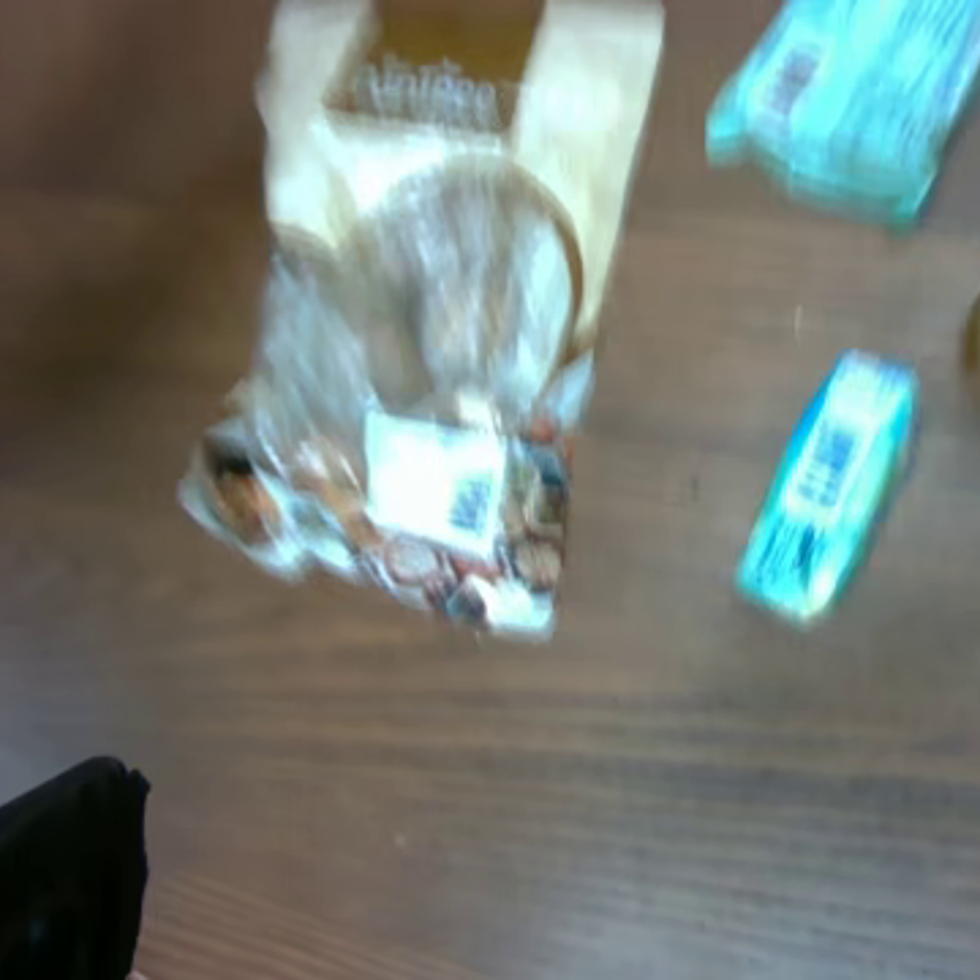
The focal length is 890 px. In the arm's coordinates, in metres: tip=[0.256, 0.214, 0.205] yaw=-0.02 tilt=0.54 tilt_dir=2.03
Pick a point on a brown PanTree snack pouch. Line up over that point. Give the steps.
Brown PanTree snack pouch: pixel (379, 475)
Where the gripper would land: (783, 617)
Error right in the picture ≈ -0.138 m
Error up in the picture ≈ 0.048 m
Picture right, in the arm's axes = (cos(yaw), sin(yaw)) = (cos(-0.02), sin(-0.02)) = (1.000, -0.020)
Picture up, in the arm's axes = (-sin(yaw), cos(yaw)) = (0.020, 1.000)
Move = error right × picture right + error up × picture up = -0.138 × (1.000, -0.020) + 0.048 × (0.020, 1.000) = (-0.137, 0.051) m
New position = tip + move = (0.256, 0.214) + (-0.137, 0.051) = (0.119, 0.265) m
Length of the move = √((-0.137)² + 0.051²) = 0.146 m
Lined up before moving (within 0.02 m)? 0.146 ≥ 0.02, so no
